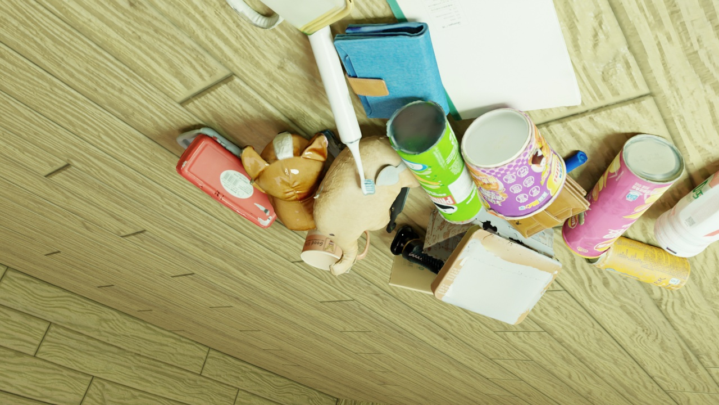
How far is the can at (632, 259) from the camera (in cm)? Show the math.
Edge pixels: (586, 259), (679, 288)
Physical size parallel to the image plane ≈ 15.2 cm
Size in pixels = √((679 − 586)² + (288 − 259)²) = 97 px
Focal length ≈ 520 px
Depth = focal length × physical size ÷ size in pixels = 520 × 15.2 ÷ 97 = 81.5 cm
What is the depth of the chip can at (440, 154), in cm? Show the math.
Edge pixels: (407, 104), (465, 223)
Physical size parallel to the image plane ≈ 17.0 cm
Size in pixels = √((465 − 407)² + (223 − 104)²) = 132 px
Depth = focal length × physical size ÷ size in pixels = 520 × 17.0 ÷ 132 = 67.0 cm
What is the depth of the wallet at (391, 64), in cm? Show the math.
Edge pixels: (335, 36), (448, 113)
Physical size parallel to the image plane ≈ 15.5 cm
Size in pixels = √((448 − 335)² + (113 − 36)²) = 137 px
Depth = focal length × physical size ÷ size in pixels = 520 × 15.5 ÷ 137 = 58.8 cm
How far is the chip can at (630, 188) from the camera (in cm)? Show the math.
Edge pixels: (671, 142), (567, 246)
Physical size parallel to the image plane ≈ 19.2 cm
Size in pixels = √((671 − 567)² + (246 − 142)²) = 147 px
Depth = focal length × physical size ÷ size in pixels = 520 × 19.2 ÷ 147 = 67.9 cm
